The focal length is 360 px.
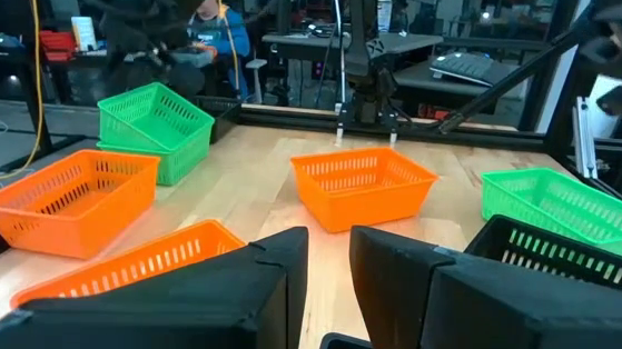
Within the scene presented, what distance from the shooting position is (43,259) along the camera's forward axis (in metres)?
0.411

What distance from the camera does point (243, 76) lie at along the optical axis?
2.199m

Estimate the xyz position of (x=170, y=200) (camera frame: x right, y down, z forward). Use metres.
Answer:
(-0.220, 0.041, 0.556)

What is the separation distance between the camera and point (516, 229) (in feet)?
1.266

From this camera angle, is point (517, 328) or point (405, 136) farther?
point (405, 136)

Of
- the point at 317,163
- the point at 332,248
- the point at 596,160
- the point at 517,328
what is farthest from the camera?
the point at 596,160

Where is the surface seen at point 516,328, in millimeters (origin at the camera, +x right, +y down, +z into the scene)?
(23, 17, 40)

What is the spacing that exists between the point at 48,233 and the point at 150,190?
14.7 centimetres

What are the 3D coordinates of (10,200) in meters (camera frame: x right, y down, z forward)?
(-0.381, 0.033, 0.436)

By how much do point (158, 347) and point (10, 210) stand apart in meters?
0.500

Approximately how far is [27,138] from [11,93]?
34.3cm

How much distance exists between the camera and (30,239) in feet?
1.363

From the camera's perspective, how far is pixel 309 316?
0.352 meters

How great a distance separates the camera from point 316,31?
4.677 ft

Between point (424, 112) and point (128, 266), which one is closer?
point (128, 266)

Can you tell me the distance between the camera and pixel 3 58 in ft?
7.377

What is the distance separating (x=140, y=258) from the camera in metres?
0.327

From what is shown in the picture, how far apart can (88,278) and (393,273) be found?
0.316m

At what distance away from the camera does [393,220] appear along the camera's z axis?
1.726ft

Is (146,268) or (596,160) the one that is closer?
(146,268)

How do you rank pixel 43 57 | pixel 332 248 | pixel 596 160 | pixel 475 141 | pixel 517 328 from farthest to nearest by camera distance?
pixel 43 57 > pixel 475 141 > pixel 596 160 > pixel 332 248 > pixel 517 328

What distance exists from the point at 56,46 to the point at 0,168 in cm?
92.0

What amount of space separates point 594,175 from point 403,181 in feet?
1.191
